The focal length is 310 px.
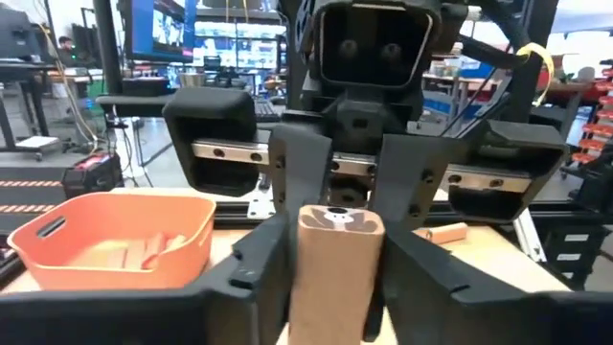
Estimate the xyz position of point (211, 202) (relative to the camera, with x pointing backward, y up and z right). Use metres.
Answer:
(-0.437, -0.038, -0.138)

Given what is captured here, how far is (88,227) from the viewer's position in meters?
0.456

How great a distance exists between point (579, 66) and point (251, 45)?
390.1cm

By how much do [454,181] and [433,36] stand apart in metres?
0.069

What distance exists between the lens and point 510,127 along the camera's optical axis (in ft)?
0.467

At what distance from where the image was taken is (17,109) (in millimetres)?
3480

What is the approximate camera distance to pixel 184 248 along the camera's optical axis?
35.9cm

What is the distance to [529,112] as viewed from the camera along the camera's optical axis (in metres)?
0.501

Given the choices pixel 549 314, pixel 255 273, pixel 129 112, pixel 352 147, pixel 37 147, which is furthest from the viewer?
pixel 37 147

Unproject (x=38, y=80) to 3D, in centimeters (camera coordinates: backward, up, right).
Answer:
(-335.2, 104.5, -295.1)

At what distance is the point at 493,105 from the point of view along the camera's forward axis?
500 mm

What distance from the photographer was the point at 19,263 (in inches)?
15.87

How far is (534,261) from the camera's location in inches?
18.50

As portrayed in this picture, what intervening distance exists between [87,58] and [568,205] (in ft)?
16.454

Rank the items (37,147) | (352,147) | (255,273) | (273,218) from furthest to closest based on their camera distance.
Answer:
(37,147), (352,147), (273,218), (255,273)

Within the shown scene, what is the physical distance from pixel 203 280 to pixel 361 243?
43 mm

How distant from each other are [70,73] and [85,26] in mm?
708

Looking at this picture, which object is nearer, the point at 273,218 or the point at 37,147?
the point at 273,218

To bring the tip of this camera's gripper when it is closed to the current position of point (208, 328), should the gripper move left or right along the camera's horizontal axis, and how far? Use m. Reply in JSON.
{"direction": "left", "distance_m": 0.022}

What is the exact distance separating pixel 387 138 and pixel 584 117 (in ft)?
14.465

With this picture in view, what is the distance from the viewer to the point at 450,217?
573 mm

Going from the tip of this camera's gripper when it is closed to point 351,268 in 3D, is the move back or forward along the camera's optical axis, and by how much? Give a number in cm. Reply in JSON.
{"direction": "back", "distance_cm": 2.1}

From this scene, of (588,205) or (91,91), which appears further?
(91,91)

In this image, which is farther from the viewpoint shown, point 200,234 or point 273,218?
point 200,234

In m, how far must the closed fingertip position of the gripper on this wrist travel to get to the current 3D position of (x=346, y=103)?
0.063

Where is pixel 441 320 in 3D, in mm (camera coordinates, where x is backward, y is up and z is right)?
(-63, -30, 27)

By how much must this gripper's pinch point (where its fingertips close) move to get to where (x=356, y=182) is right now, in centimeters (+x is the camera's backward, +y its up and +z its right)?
(-5.3, 1.5, 1.5)
